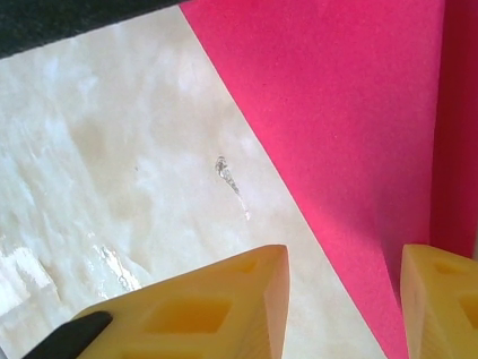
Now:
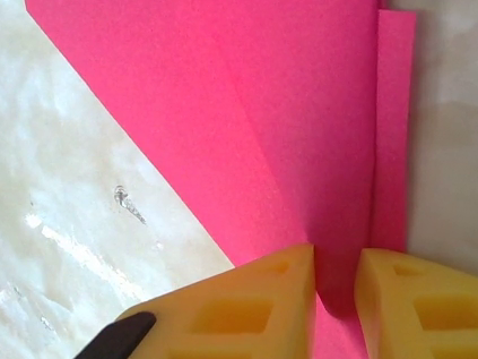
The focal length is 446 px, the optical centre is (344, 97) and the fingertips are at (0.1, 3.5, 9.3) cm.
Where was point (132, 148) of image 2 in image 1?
[241, 124]
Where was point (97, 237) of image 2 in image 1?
[190, 203]
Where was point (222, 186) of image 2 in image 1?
[317, 162]
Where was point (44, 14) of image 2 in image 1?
[192, 7]
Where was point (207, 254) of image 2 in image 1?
[291, 225]
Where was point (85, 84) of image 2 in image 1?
[209, 66]
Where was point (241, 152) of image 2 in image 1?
[338, 135]
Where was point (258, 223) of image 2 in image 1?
[343, 200]
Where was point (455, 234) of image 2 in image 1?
out of view
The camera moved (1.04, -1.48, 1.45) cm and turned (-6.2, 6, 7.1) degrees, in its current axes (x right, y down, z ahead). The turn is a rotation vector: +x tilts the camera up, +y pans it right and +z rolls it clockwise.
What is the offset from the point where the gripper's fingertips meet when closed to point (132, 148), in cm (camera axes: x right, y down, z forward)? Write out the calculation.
Same point in image 1: (241, 124)
Lens distortion: small
Corrected for the turn = (241, 124) rotated by (6.2, -6, -7.1) degrees = (192, 92)
Shift in x = 192 - 132 = 60 px
Pixels from centre = 192 - 344 = -152 px
Depth = (focal length * move right - pixels from centre * move ahead) / shift = (446 * 1.04 - (-152) * 1.45) / 60 = (463.84 - (-220.4)) / 60 = 684.24 / 60 = 11.4 cm
Right of the camera = (x - centre x) * depth / focal length = (132 - 344) * 11.4 / 446 = -5.4 cm
Down from the camera = (y - centre y) * depth / focal length = (148 - 97) * 11.4 / 446 = 1.3 cm
From the fingertips = (right, down, depth) - fingertips = (-5.4, 1.3, 11.4) - (0.1, 3.5, 9.3) = (-5.5, -2.2, 2.1) cm
Would the fingertips close on that exact spot? no
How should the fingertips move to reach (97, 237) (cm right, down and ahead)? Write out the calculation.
Same point in image 1: (190, 203)
Lens distortion: small
Corrected for the turn = (190, 203) rotated by (6.2, -6, -7.1) degrees = (152, 178)
Shift in y = 178 - 237 = -59 px
Pixels from centre = 178 - 97 = 81 px
Depth = (focal length * move down - pixels from centre * move ahead) / shift = (446 * (-1.48) - 81 * 1.45) / (-59) = (-660.08 - 117.45) / (-59) = -777.53 / (-59) = 13.2 cm
Right of the camera = (x - centre x) * depth / focal length = (97 - 344) * 13.2 / 446 = -7.3 cm
Down from the camera = (y - centre y) * depth / focal length = (237 - 97) * 13.2 / 446 = 4.1 cm
From the fingertips = (right, down, depth) - fingertips = (-7.3, 4.1, 13.2) - (0.1, 3.5, 9.3) = (-7.4, 0.6, 3.9) cm
Would the fingertips close on that exact spot? no
